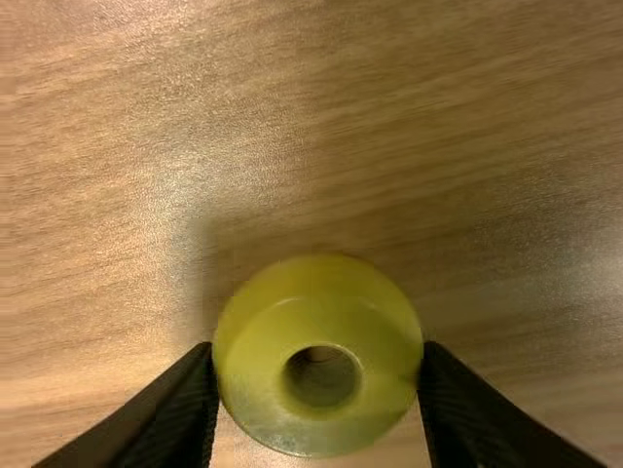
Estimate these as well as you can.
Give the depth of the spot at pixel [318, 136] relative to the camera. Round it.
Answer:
8 centimeters
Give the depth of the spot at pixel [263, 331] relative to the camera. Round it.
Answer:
8 centimeters
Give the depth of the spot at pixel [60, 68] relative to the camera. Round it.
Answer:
8 centimeters
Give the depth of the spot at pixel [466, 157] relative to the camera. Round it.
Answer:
9 centimeters
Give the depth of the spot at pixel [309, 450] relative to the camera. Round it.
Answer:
8 centimeters
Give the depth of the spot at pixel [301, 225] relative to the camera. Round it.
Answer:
9 centimeters
